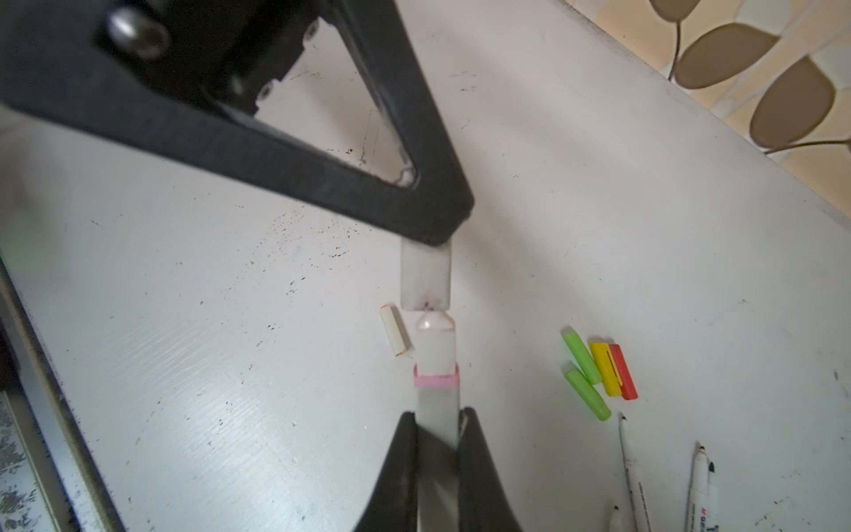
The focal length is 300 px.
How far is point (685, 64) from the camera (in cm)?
43.5
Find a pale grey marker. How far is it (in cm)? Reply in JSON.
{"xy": [435, 395], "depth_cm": 7.6}
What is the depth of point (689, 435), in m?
0.246
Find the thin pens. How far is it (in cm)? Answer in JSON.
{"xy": [699, 497], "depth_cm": 22.3}
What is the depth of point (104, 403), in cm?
20.1
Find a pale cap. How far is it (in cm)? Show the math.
Position in the image: (426, 280)
Edges: (400, 275), (450, 275)
Size in the image = 450 - 400 = 50 px
Physical size: about 1.3 cm
Depth = focal length * physical size / size in the image = 300 * 1.3 / 50 = 7.8 cm
